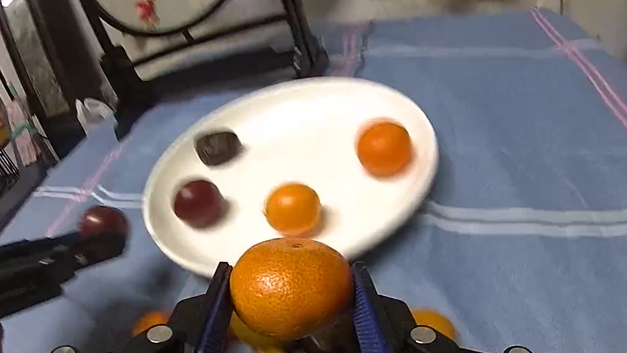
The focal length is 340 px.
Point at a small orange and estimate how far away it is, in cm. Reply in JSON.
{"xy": [383, 145], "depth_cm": 24.4}
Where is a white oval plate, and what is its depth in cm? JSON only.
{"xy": [298, 131], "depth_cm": 34.9}
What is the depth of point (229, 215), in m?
0.280
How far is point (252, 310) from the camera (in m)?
0.100
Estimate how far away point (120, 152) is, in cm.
46.7
